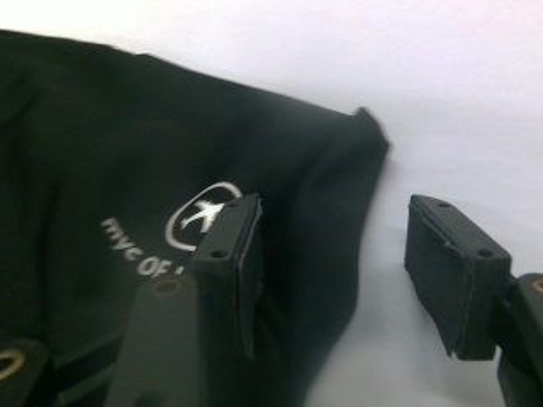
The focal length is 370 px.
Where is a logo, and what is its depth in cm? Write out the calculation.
Location: (190, 221)
Endpoints: (173, 244), (226, 183)
Apparent span = √((226 - 173)² + (244 - 183)²) = 81 px
Real span ≈ 2.6 cm
Distance = focal length × real span / apparent span = 370 × 2.6 / 81 = 11.9 cm
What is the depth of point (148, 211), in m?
0.120
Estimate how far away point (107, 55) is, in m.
0.168
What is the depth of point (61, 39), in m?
0.176
